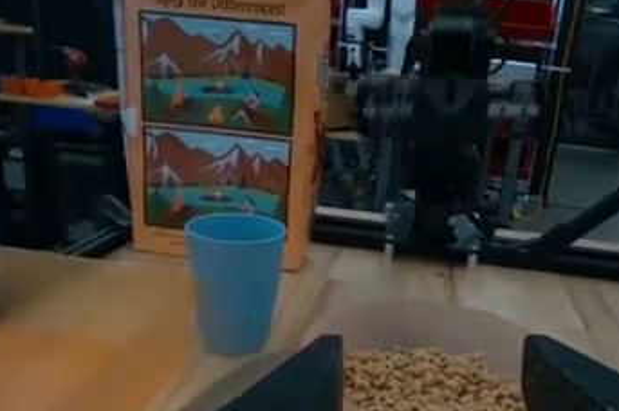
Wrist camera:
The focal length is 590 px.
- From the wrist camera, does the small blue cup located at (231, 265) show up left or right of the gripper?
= left
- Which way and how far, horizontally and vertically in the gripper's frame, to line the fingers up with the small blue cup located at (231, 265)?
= left: 5.1 inches, then down: 3.7 inches
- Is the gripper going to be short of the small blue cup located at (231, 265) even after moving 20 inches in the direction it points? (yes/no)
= no
